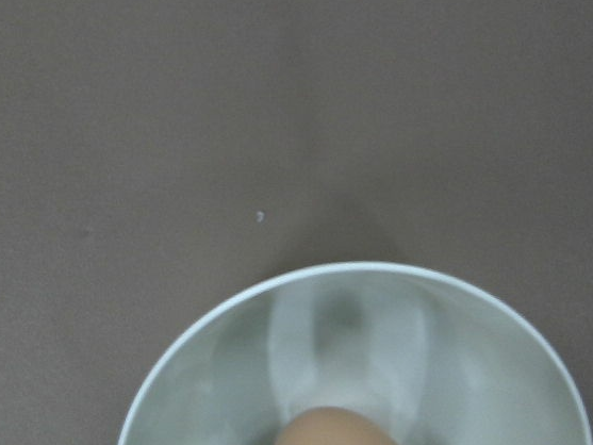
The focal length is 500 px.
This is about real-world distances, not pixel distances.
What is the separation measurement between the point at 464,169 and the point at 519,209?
0.075ft

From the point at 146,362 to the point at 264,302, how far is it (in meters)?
0.044

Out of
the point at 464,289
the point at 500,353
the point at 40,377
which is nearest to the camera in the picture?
the point at 464,289

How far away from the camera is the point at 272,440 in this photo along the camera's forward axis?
6.69 inches

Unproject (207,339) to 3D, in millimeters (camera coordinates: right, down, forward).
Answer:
(-28, 37, 158)

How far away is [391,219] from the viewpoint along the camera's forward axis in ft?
0.524

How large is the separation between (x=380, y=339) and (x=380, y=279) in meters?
0.021

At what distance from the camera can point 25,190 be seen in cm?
15.6

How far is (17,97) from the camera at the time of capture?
0.495 ft

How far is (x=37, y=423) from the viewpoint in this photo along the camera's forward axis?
16.9cm

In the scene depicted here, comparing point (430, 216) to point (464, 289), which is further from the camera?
point (430, 216)

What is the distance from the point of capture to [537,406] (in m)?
0.138

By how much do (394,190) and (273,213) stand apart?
0.040 meters

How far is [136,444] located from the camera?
127 millimetres

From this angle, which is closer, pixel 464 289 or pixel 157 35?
pixel 464 289

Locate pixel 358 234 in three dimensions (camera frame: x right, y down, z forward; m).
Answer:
(0.020, 0.004, 0.160)

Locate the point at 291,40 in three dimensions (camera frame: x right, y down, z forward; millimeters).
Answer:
(-2, -55, 150)

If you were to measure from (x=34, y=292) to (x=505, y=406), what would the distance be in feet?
0.501

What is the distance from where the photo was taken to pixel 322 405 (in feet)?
0.556

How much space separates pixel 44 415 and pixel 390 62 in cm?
16.2

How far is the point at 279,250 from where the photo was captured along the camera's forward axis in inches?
6.33

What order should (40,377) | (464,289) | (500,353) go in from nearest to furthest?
(464,289)
(500,353)
(40,377)

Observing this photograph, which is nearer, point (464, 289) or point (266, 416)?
point (464, 289)
